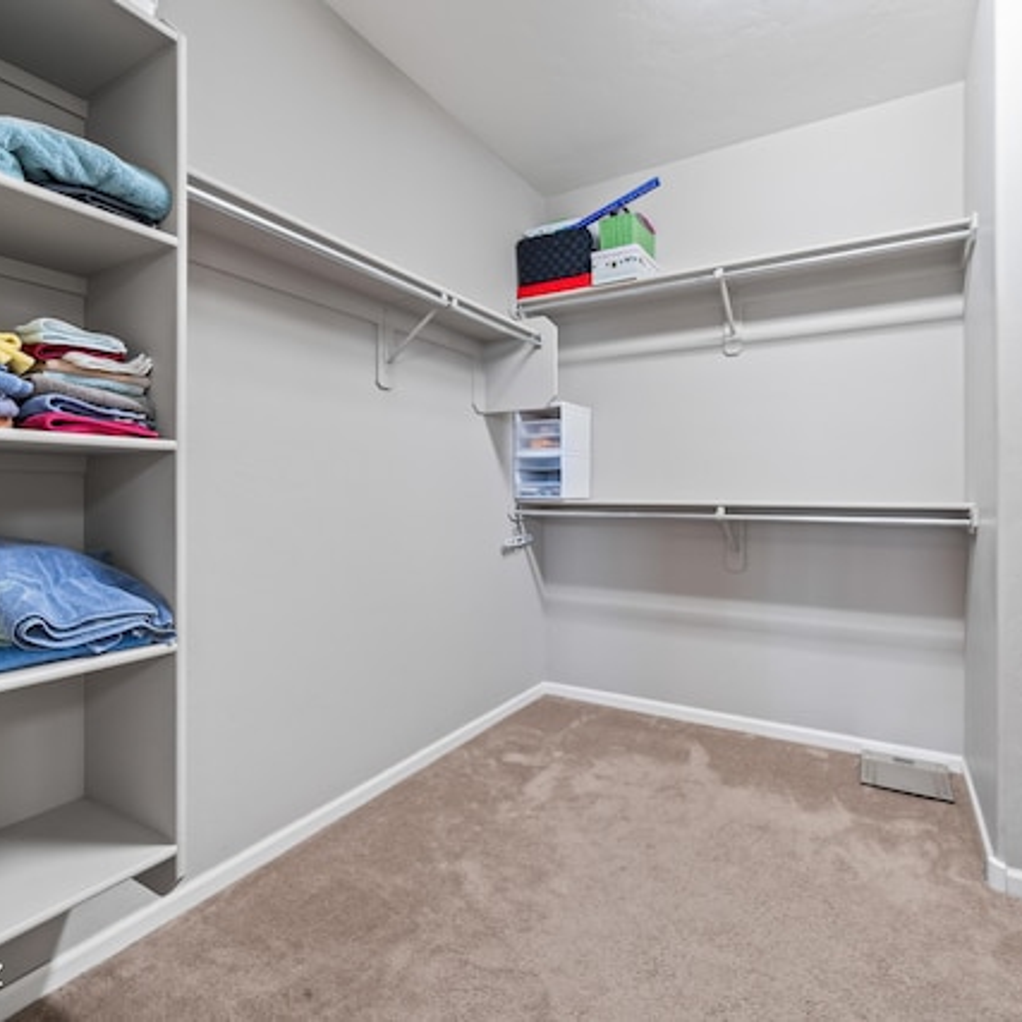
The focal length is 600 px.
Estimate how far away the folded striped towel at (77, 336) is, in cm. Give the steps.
Edge pixels: (13, 329), (124, 343)
Real span ≈ 19.7 cm
Span in pixels = sqrt((124 - 13)^2 + (343 - 329)^2) = 112 px
Depth = focal length * real span / span in pixels = 600 * 19.7 / 112 = 105.5 cm
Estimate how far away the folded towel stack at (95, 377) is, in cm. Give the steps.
Edge pixels: (18, 417), (156, 416)
Real span ≈ 24.5 cm
Span in pixels = sqrt((156 - 18)^2 + (417 - 416)^2) = 138 px
Depth = focal length * real span / span in pixels = 600 * 24.5 / 138 = 106.5 cm
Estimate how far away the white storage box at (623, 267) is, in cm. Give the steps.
Edge pixels: (591, 270), (655, 261)
Real span ≈ 27.2 cm
Span in pixels = sqrt((655 - 591)^2 + (270 - 261)^2) = 65 px
Depth = focal length * real span / span in pixels = 600 * 27.2 / 65 = 251.1 cm
